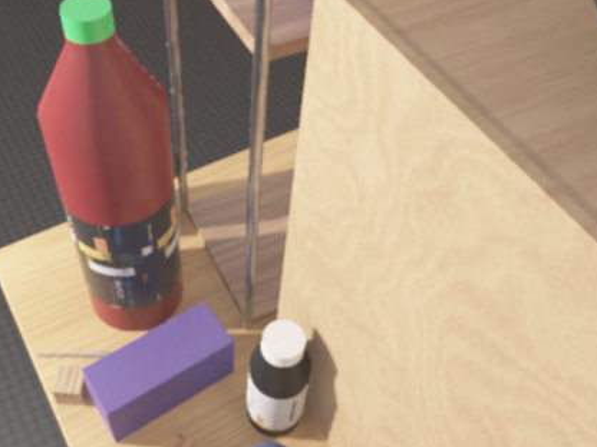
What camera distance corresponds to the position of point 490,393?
310 millimetres

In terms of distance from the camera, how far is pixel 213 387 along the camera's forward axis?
572 mm

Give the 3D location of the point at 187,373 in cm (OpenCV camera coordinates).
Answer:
(-8.8, 11.9, 52.6)

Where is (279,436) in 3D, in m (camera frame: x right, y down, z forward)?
(-0.016, 0.174, 0.550)

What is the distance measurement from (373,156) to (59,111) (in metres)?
0.211

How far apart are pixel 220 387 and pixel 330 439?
0.102 metres

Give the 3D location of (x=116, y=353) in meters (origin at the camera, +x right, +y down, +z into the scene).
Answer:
(-0.144, 0.103, 0.523)

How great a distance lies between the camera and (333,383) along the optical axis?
1.610 ft

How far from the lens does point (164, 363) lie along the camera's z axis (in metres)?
0.521

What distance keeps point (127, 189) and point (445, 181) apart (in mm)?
247

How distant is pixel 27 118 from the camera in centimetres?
171.6

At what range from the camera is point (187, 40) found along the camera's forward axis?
197.8 cm

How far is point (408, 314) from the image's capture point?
0.353 metres

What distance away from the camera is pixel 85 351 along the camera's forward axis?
1.906 feet

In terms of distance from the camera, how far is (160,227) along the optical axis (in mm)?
506

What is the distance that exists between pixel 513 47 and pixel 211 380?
38.3 centimetres

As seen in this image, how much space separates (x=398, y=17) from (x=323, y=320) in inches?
9.16
